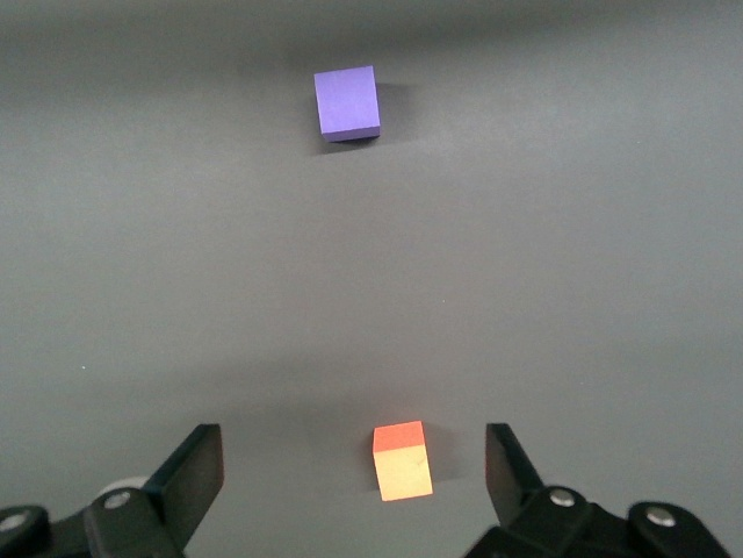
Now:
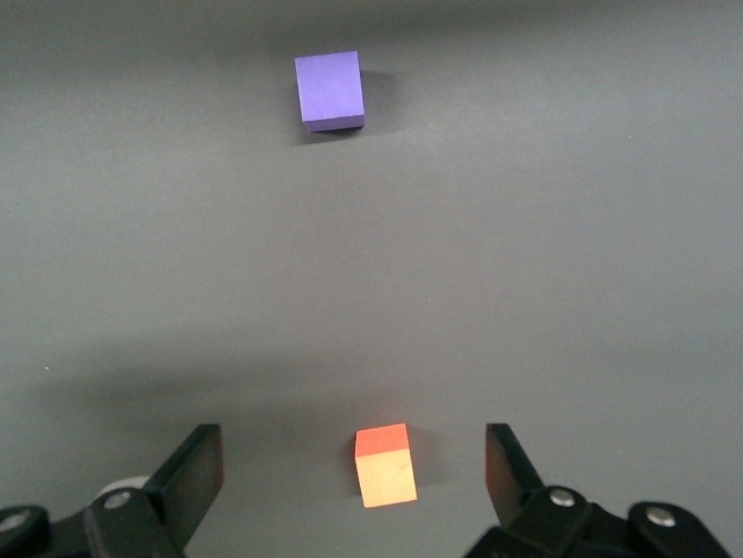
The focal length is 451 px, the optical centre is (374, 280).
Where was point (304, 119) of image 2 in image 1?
[323, 130]
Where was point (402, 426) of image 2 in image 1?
[418, 423]
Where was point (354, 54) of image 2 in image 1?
[370, 68]
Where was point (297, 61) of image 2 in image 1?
[316, 76]
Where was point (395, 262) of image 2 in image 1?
[410, 265]
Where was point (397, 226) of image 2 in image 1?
[412, 231]
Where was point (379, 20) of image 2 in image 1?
[393, 34]
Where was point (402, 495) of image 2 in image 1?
[418, 490]
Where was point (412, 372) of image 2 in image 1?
[428, 371]
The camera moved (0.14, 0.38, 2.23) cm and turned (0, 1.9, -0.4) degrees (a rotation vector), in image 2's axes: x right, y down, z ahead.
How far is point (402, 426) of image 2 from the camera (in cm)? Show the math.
Same point in image 1: (418, 423)
Lens distortion: small
Corrected for the turn = (418, 423) rotated by (0, -1.9, 0.4) degrees = (402, 423)
Shift in y = 423 - 426 = -3 px, too small to triangulate
Depth: about 54.7 cm
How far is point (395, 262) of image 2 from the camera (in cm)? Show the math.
Same point in image 1: (410, 265)
Lens distortion: small
Corrected for the turn = (410, 265) rotated by (0, -1.9, 0.4) degrees = (395, 265)
Shift in y = 265 - 262 = 3 px, too small to triangulate
Depth: about 52.2 cm
